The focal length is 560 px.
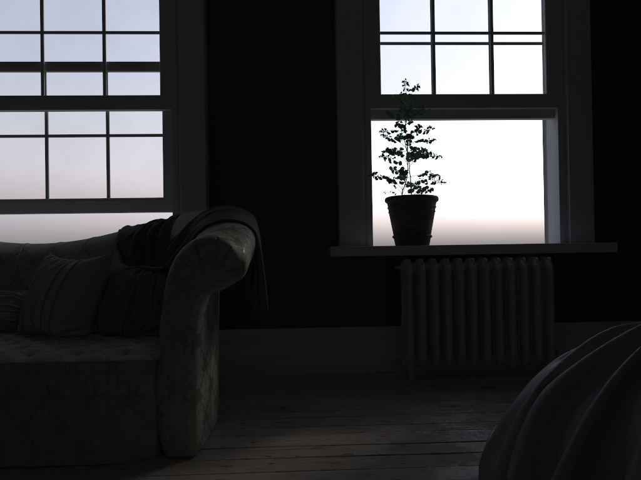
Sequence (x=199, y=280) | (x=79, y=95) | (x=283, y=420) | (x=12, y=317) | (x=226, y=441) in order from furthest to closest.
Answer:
(x=79, y=95) > (x=12, y=317) > (x=283, y=420) > (x=226, y=441) > (x=199, y=280)

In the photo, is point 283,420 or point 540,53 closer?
point 283,420

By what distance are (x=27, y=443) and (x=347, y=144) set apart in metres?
2.65

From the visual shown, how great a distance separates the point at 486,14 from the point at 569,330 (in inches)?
94.5

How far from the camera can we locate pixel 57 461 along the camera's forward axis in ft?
7.45

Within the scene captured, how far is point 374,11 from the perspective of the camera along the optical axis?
3976 millimetres

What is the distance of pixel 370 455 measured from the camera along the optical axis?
2.35m

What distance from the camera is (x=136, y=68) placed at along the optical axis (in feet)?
12.9

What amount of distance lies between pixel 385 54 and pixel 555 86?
49.4 inches

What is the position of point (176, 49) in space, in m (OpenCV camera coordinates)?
(-1.02, -1.43, 3.92)

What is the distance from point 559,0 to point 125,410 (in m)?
3.95

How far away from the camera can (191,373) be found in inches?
92.4

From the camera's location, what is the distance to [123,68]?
392 cm

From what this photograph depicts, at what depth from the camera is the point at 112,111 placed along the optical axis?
3937 mm

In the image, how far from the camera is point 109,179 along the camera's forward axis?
395cm

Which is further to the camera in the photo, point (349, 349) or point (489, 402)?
point (349, 349)

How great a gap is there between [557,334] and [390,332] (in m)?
1.24

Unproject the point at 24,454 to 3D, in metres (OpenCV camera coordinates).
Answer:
(-1.22, 0.84, 2.28)

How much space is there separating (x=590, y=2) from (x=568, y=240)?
5.93 feet

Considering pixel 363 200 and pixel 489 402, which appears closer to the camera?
pixel 489 402

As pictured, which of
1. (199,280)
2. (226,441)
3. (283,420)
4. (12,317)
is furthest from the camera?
(12,317)

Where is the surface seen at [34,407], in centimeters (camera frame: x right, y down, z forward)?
(-120, 65, 232)

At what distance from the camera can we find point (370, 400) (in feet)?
10.6
